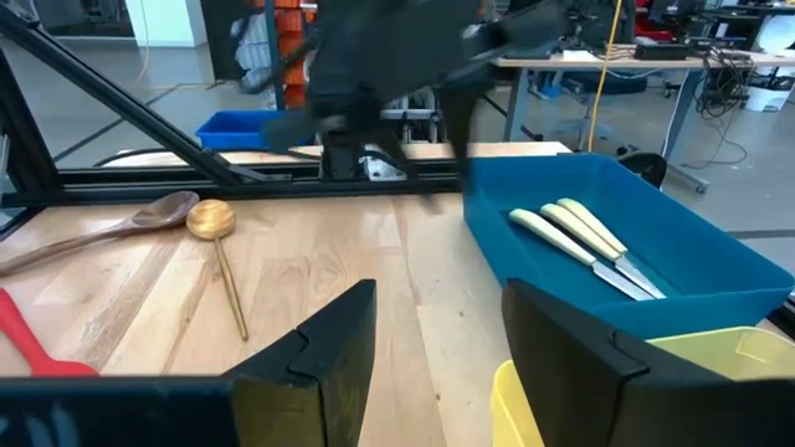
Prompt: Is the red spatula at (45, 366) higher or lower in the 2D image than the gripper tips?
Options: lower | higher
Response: lower

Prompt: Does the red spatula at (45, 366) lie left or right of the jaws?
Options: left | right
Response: left

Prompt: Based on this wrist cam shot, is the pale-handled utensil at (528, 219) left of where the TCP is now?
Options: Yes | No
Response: No

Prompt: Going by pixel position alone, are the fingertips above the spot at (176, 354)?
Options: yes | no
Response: yes

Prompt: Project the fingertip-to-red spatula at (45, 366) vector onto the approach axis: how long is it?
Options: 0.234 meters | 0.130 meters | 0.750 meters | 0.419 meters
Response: 0.130 meters

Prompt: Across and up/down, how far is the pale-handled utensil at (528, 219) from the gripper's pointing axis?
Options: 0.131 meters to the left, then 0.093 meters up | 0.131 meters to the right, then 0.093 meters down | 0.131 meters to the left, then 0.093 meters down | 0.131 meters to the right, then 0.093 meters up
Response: 0.131 meters to the right, then 0.093 meters down

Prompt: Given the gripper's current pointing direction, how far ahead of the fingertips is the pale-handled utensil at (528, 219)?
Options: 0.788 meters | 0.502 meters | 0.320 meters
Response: 0.320 meters

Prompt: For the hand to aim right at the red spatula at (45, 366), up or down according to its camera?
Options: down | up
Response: down

